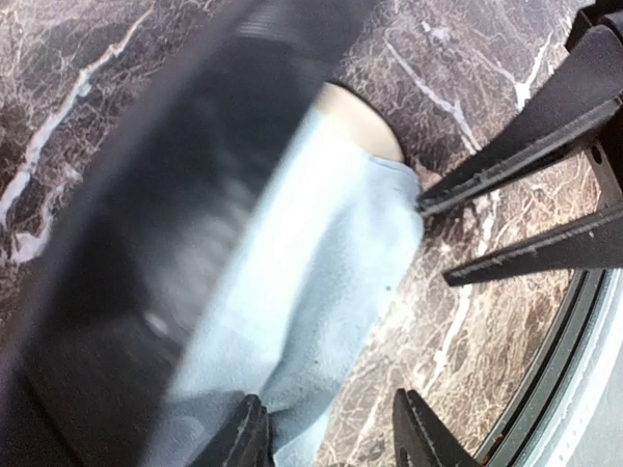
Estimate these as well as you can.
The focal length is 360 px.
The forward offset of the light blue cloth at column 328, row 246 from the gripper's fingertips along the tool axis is 3.6 cm.
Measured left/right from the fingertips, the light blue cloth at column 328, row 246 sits 0.1 cm to the left.
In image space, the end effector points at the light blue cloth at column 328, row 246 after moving up.
